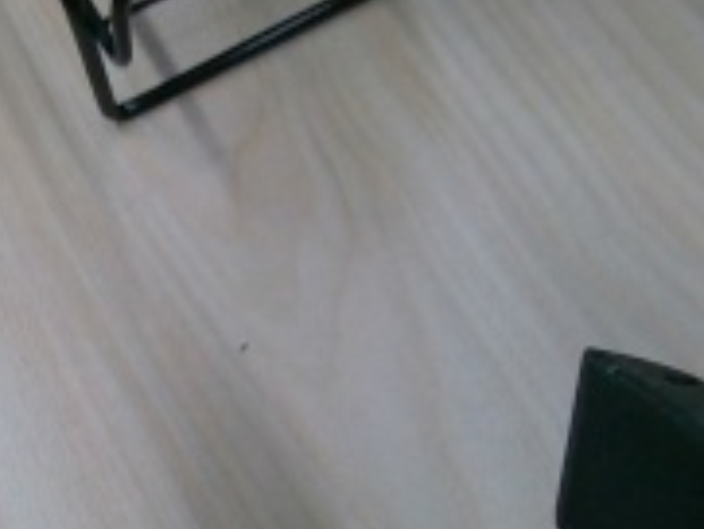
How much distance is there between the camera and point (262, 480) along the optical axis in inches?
6.51

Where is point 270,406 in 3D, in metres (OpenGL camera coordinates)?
(-0.017, -0.029, -0.171)

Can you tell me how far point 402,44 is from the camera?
210mm

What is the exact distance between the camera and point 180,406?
6.66 inches

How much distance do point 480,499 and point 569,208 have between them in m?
0.07

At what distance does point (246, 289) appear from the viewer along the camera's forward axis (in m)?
0.18

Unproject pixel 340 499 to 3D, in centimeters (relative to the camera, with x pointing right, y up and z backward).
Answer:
(-0.3, -4.6, -16.6)

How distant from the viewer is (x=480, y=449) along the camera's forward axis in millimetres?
172

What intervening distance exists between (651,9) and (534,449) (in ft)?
0.36

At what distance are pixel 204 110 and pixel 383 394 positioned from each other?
3.07 inches

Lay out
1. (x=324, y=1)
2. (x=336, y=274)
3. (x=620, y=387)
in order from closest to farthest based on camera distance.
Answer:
(x=620, y=387) → (x=336, y=274) → (x=324, y=1)

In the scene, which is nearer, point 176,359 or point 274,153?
point 176,359

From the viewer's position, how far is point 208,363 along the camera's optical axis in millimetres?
173

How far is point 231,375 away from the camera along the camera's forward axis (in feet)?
0.57

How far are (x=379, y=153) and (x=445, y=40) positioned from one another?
1.35 inches

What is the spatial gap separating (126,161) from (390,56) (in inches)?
2.64

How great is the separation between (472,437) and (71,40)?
5.20 inches

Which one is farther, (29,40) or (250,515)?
(29,40)

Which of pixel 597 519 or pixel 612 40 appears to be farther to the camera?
pixel 612 40

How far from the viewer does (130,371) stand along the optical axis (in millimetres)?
171

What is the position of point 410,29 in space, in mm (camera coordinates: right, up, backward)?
(12, 55, -212)

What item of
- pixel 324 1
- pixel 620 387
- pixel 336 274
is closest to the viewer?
pixel 620 387

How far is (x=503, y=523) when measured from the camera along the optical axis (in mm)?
167
